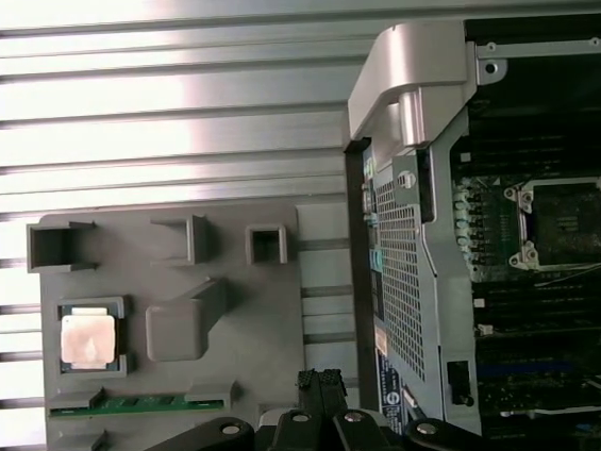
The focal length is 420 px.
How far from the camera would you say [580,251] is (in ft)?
1.134

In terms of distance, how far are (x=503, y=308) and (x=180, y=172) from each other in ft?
0.953

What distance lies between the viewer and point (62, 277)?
350 millimetres

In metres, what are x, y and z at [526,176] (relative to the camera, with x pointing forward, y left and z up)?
(0.347, -0.185, 0.041)

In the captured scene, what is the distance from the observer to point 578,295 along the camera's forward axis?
1.131 ft

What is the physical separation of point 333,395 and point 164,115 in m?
0.299

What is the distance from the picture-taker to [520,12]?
37.4 cm

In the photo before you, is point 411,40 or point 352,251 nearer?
point 411,40

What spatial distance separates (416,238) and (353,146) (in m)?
0.133

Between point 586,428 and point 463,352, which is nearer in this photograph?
point 463,352

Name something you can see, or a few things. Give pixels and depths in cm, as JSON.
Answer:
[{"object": "green memory stick", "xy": [140, 401], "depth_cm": 33.9}]

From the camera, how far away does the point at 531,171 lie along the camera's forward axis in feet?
1.139

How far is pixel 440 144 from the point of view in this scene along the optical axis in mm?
210

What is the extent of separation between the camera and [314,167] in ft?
1.197

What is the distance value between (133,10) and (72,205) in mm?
179

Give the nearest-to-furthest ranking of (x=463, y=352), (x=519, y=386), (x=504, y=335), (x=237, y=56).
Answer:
(x=463, y=352)
(x=519, y=386)
(x=504, y=335)
(x=237, y=56)

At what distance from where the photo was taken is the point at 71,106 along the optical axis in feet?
1.181

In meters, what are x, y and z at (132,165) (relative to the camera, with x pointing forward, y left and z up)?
(0.361, 0.145, 0.052)
